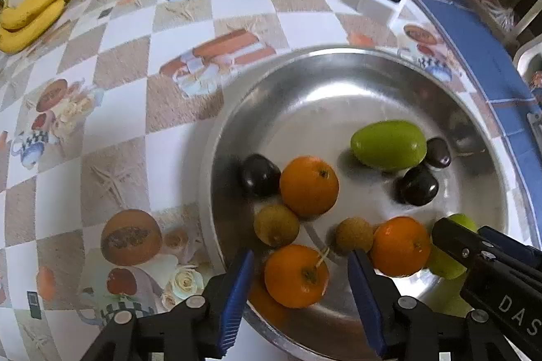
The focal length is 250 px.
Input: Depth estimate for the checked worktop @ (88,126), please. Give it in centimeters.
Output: It's about 16.1 cm away.
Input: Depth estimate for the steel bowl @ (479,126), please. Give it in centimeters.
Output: It's about 17.9 cm away.
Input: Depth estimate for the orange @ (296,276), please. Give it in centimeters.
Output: It's about 12.7 cm away.
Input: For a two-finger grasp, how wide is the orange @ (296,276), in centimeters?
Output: That'd be about 3.6 cm.
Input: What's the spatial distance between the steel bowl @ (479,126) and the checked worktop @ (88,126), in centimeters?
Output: Just about 34.5 cm.
